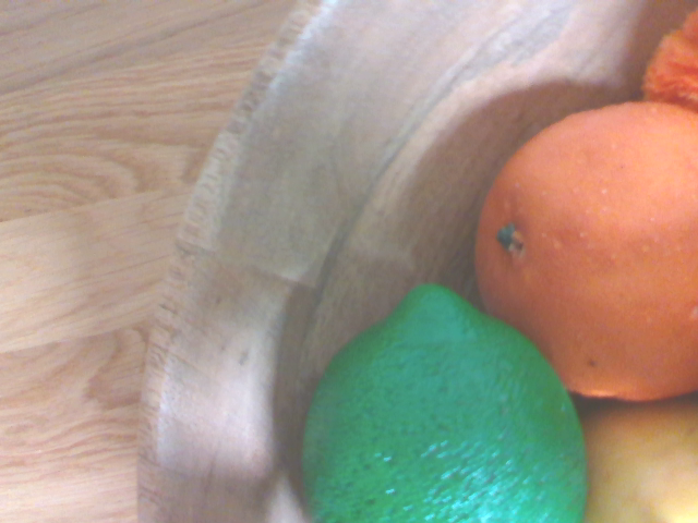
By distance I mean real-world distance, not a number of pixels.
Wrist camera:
Q1. what is distance between point column 349, row 150 and point column 435, row 312
A1. 4.4 centimetres

Q2. Guess how far the orange at column 599, row 250 is from the lens.
A2. 15.0 centimetres

Q3. Can you tell me whether point column 58, row 470 or point column 435, row 312 is closer to the camera?
A3. point column 435, row 312

